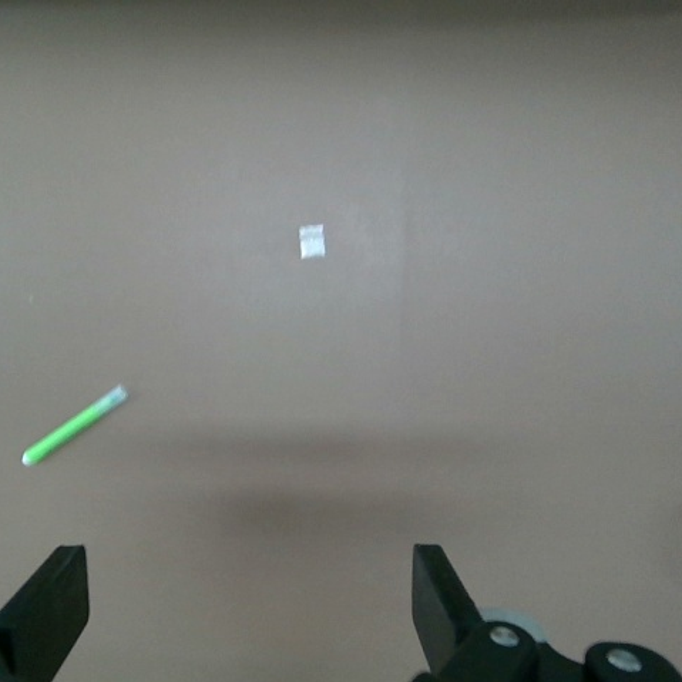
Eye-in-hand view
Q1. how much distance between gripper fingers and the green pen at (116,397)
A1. 44.8cm in a straight line.

